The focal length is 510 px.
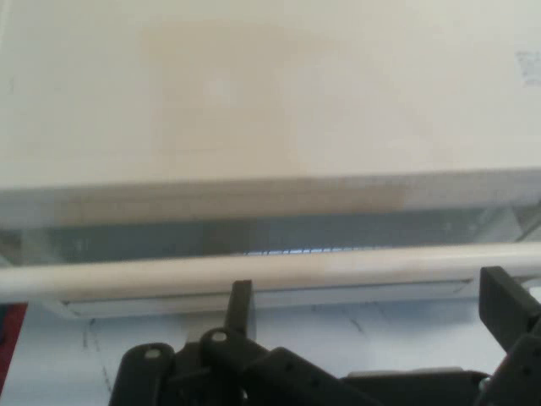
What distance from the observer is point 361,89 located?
32.4 centimetres

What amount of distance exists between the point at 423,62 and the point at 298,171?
0.115 m

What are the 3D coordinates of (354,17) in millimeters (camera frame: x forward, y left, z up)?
(349, -57, 126)

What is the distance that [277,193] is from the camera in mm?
311

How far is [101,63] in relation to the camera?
0.327 metres

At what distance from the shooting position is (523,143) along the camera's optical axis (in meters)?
0.311

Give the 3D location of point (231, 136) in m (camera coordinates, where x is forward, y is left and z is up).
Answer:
(0.308, 0.024, 0.040)

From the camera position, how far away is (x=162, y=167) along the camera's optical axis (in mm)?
300

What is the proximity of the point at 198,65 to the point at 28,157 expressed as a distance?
0.116 metres

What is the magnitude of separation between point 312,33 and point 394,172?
0.367 feet

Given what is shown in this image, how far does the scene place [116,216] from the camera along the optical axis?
0.324 metres

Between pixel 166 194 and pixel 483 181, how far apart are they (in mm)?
192

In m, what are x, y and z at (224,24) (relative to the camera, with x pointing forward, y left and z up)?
(0.343, 0.031, 0.119)

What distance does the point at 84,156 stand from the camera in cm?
30.0

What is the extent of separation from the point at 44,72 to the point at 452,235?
0.986ft

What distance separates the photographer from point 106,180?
0.298 metres

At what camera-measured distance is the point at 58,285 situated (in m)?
0.289

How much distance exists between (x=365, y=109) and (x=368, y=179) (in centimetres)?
4.6
